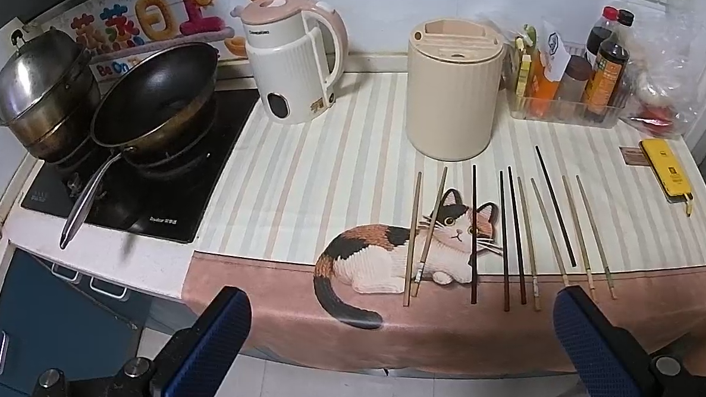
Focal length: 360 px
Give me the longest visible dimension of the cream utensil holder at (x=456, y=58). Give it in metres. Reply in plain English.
The estimate for the length of the cream utensil holder at (x=456, y=58) is 0.225 m.
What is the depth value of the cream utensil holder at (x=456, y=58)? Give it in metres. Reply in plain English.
The distance between the lens and the cream utensil holder at (x=456, y=58) is 0.450 m.
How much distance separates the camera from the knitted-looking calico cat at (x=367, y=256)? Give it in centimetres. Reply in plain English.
Along the camera's viewing axis, the knitted-looking calico cat at (x=367, y=256) is 48.2 cm out.
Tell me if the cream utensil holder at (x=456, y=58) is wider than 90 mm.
Yes.
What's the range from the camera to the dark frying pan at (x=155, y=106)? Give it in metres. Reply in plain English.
The dark frying pan at (x=155, y=106) sits 0.625 m from the camera.
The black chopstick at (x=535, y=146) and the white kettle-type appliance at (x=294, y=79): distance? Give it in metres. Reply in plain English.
Going straight from the black chopstick at (x=535, y=146) to the white kettle-type appliance at (x=294, y=79) covers 0.429 m.
